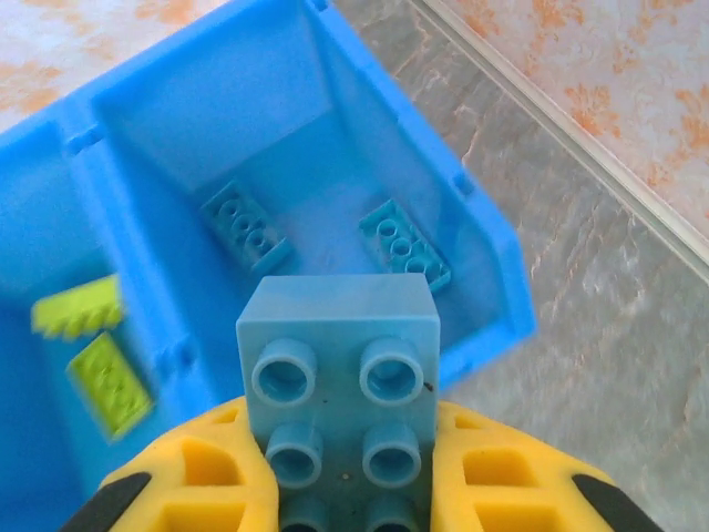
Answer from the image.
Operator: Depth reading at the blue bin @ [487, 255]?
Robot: 19.4 centimetres
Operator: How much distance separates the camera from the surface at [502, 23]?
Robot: 37.7 centimetres
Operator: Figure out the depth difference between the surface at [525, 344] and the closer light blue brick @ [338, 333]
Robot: 20.6 centimetres
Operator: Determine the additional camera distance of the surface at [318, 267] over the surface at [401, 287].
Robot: 22.7 centimetres
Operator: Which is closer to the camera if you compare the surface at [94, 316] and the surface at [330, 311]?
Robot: The surface at [330, 311]
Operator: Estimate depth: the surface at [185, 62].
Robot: 25.2 centimetres
